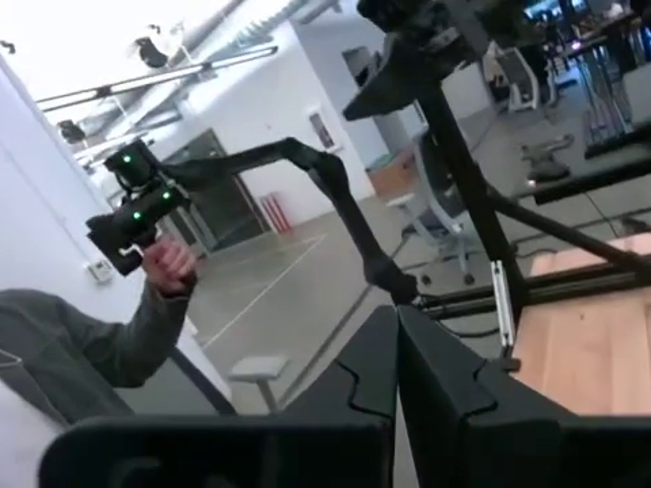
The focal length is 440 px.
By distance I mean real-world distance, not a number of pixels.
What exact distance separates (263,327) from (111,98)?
10.483 feet

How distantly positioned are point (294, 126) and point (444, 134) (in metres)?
5.80

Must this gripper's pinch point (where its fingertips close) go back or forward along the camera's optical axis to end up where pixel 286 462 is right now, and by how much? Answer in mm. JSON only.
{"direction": "back", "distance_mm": 72}

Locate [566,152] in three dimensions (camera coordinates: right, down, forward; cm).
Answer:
(72.3, -27.5, 126.2)

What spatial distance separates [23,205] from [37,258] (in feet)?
1.02

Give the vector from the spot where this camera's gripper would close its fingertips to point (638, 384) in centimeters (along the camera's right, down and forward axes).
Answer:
(39.7, 16.8, 43.9)

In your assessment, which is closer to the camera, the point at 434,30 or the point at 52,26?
the point at 434,30

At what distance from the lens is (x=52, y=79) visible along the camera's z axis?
14.639 ft

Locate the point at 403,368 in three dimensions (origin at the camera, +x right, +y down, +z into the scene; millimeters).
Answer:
(16, 25, 87)

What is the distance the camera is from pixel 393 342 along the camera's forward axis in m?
0.08

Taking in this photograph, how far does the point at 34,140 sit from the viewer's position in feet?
9.06

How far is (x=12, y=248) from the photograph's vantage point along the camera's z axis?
100.39 inches

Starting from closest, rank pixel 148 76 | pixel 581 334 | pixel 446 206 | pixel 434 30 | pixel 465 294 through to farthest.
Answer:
1. pixel 434 30
2. pixel 581 334
3. pixel 465 294
4. pixel 446 206
5. pixel 148 76

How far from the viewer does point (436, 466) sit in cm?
7.1

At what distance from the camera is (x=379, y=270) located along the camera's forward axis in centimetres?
100.1

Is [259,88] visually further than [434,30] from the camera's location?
Yes

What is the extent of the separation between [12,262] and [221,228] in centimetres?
416.9

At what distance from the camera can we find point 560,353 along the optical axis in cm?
67.3

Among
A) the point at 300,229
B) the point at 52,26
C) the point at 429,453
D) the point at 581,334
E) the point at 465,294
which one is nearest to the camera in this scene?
the point at 429,453

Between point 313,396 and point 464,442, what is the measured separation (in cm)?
2.1

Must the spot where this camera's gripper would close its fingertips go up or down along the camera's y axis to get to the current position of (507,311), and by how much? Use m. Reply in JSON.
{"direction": "down", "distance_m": 0.104}

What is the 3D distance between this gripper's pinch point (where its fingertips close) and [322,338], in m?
3.33

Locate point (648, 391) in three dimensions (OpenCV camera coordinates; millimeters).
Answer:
(419, 191, 531)

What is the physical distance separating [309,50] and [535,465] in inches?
263.55

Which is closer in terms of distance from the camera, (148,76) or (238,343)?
(238,343)

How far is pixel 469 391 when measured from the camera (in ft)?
0.21

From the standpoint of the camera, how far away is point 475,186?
76.8 cm
